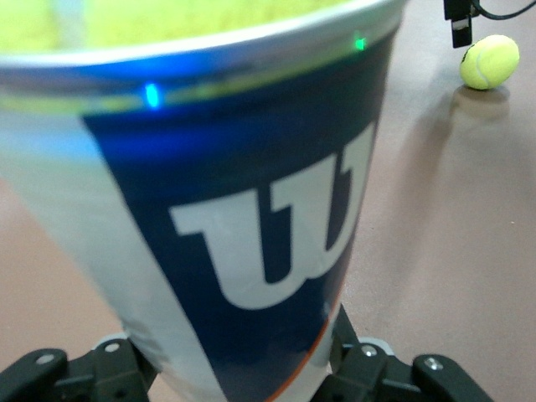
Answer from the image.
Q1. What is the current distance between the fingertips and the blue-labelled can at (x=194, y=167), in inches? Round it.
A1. 5 inches

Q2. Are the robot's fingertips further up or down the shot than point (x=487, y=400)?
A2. up

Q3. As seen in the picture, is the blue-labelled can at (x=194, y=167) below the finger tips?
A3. no

